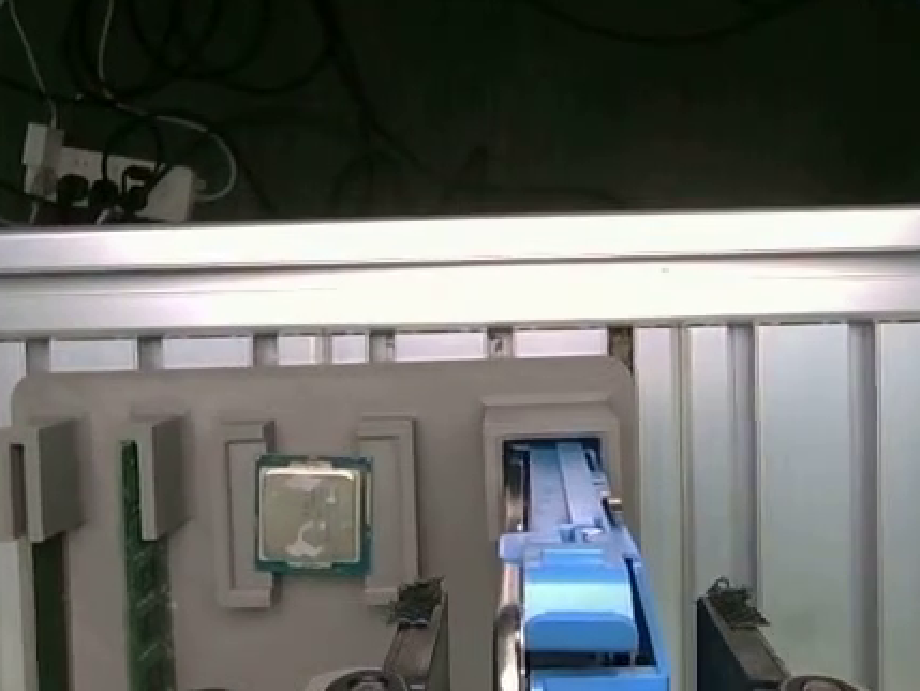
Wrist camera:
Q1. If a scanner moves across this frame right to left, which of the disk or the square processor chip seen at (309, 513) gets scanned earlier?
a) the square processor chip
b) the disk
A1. b

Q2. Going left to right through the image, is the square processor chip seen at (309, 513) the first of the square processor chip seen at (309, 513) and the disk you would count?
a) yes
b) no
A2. a

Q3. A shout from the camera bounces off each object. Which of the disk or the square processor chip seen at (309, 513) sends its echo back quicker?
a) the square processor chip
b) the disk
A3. b

